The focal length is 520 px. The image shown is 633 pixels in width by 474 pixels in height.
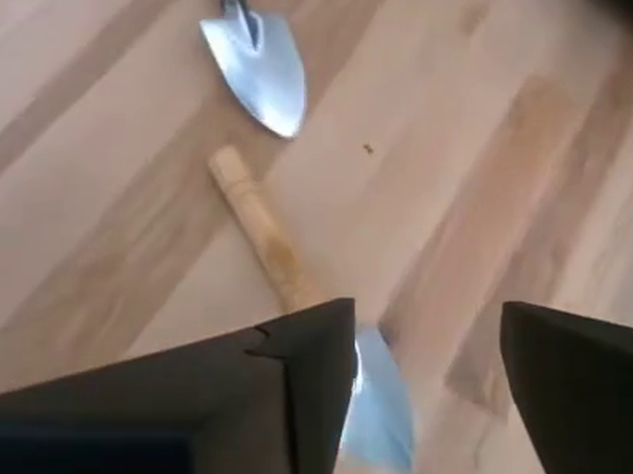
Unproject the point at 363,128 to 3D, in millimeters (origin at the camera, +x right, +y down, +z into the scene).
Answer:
(26, -59, 284)

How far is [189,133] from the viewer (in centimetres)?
26.7

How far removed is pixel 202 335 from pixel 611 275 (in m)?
0.23

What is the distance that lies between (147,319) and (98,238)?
43mm

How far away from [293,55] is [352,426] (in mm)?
192

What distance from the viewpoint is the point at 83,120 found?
0.26 m

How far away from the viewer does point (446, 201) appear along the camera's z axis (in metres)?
0.28

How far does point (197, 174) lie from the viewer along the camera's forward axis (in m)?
0.26

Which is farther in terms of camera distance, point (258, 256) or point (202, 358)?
point (258, 256)

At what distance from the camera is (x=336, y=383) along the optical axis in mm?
88

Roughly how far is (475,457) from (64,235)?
0.720ft

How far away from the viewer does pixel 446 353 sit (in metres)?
0.26

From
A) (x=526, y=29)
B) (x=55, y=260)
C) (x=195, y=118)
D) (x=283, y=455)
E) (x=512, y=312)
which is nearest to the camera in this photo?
(x=283, y=455)

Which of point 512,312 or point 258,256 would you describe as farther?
point 258,256

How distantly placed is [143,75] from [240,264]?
0.11 metres

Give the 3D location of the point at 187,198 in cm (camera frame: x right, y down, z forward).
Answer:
(-6.0, -1.8, 25.9)

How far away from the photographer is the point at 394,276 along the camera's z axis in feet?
0.87

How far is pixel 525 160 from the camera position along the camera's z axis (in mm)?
296

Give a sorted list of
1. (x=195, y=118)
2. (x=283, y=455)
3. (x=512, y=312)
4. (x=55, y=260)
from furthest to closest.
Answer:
1. (x=195, y=118)
2. (x=55, y=260)
3. (x=512, y=312)
4. (x=283, y=455)

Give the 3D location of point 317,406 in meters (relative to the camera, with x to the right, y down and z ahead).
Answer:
(0.000, 0.025, 0.076)

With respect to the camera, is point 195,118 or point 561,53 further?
point 561,53

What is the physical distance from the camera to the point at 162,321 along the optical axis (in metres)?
0.24

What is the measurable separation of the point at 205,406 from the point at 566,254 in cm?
28.4
